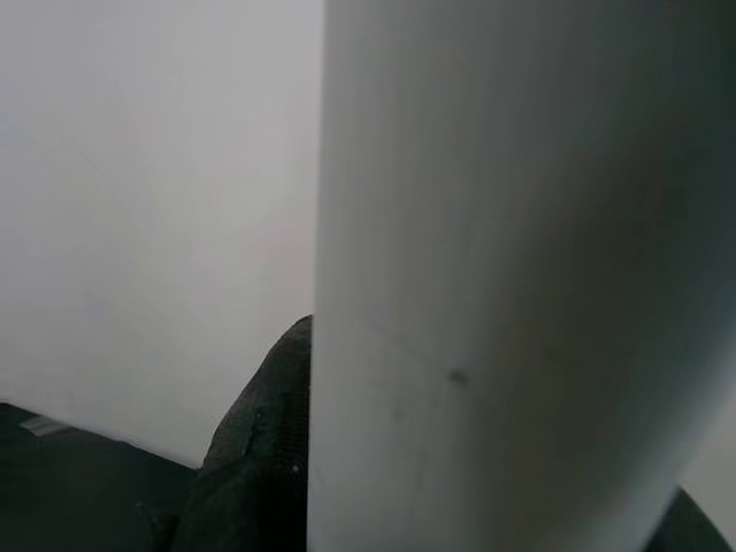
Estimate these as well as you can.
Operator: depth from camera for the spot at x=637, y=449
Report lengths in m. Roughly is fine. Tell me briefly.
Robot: Depth: 0.10 metres.
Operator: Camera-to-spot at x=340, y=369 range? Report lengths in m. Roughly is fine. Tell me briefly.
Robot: Roughly 0.10 metres from the viewpoint.
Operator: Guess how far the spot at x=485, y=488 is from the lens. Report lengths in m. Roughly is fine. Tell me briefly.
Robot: Close to 0.07 metres.
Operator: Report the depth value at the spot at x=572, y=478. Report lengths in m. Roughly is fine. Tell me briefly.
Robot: 0.07 metres, roughly.
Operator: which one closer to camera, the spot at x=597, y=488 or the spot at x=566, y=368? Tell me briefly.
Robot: That would be the spot at x=597, y=488.
